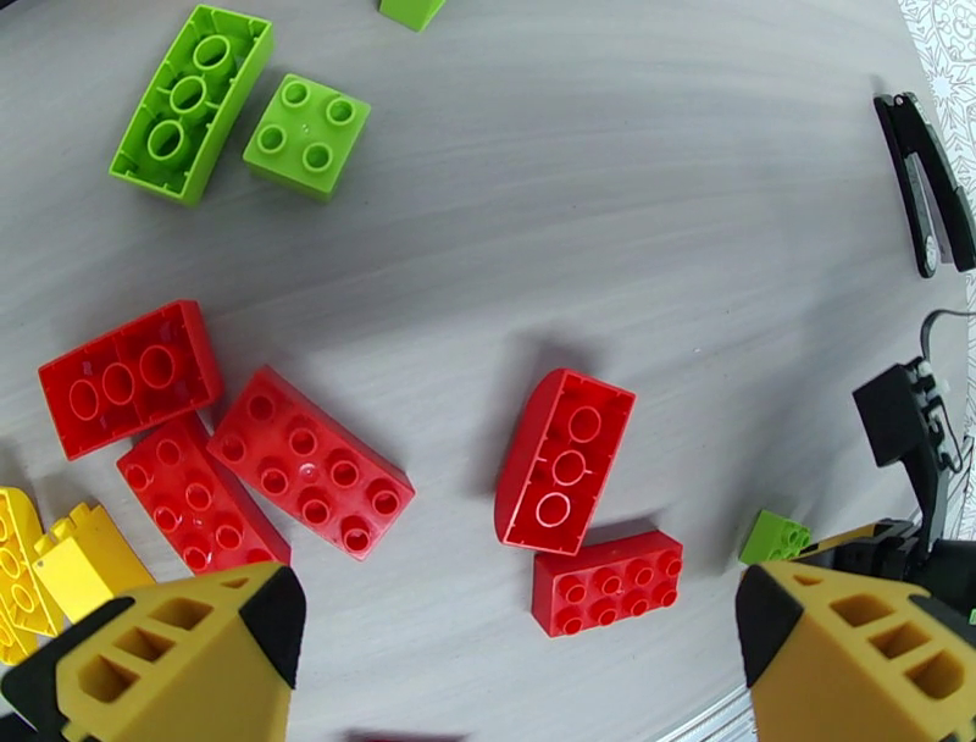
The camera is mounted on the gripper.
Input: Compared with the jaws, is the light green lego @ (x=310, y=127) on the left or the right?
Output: My answer: left.
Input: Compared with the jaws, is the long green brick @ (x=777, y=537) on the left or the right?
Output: My answer: right.
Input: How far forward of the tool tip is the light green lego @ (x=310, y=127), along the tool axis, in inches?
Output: About 3.8 in, forward only.
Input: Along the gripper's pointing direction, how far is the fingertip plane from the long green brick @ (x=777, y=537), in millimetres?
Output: Looks like 101 mm.
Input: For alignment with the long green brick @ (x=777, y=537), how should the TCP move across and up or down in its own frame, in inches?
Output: Move 5.6 in right and 4.0 in down.
